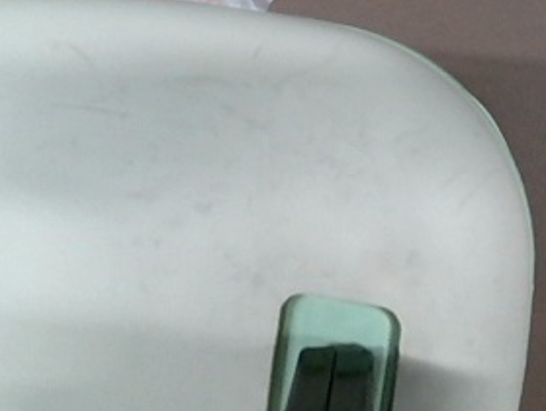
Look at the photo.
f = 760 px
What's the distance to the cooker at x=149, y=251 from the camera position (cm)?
17.1 cm
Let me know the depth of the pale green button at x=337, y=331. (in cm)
16.2 cm
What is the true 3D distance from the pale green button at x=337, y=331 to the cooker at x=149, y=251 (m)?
0.044 m
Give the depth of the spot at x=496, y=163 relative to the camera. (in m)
0.160 m
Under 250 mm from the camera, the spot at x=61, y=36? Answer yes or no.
yes
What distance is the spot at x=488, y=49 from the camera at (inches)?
12.5 in
